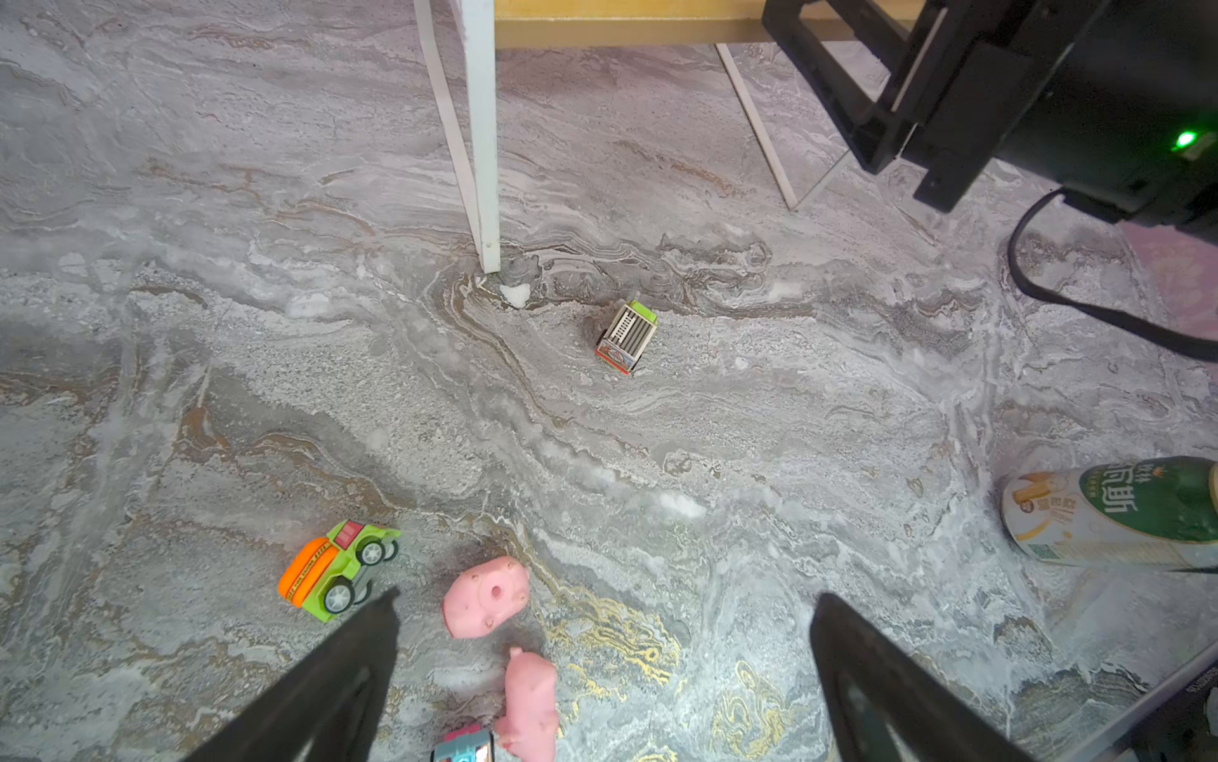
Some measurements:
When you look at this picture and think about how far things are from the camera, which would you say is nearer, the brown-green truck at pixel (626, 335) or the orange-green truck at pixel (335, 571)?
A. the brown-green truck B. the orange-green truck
B. the orange-green truck
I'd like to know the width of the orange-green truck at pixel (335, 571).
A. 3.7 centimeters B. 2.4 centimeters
A. 3.7 centimeters
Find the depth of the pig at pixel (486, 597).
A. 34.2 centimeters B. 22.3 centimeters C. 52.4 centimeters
B. 22.3 centimeters
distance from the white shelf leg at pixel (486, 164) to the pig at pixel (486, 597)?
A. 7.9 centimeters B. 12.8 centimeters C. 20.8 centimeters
C. 20.8 centimeters
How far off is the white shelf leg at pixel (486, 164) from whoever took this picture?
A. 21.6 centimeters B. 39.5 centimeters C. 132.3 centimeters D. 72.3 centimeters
A. 21.6 centimeters
